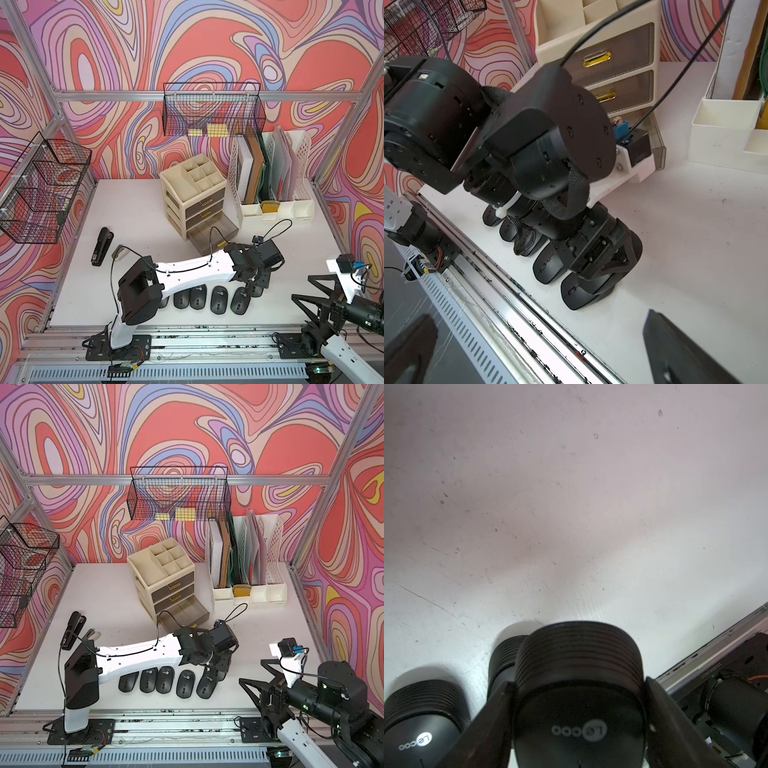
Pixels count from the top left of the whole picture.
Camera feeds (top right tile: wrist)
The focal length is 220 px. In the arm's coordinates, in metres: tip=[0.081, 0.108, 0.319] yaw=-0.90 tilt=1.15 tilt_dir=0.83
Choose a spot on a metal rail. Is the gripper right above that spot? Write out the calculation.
Metal rail: pixel (511, 311)
Going straight down, the gripper lands at: (616, 368)
Offset right in the image ≈ -0.183 m
Offset up in the image ≈ 0.086 m
Image right, in the arm's axes = (cos(yaw), sin(yaw)) = (cos(-0.90), sin(-0.90)) = (0.622, -0.783)
Image up, in the arm's axes = (-sin(yaw), cos(yaw)) = (0.783, 0.622)
Move = offset right * image right + offset up * image up = -0.183 * (0.622, -0.783) + 0.086 * (0.783, 0.622) = (-0.046, 0.197) m
New position = tip + move = (0.081, 0.108) + (-0.046, 0.197) = (0.035, 0.305) m
Distance to move = sqrt((-0.046)^2 + 0.197^2) = 0.202 m
Lined up (within 0.02 m)? 0.202 >= 0.02, so no
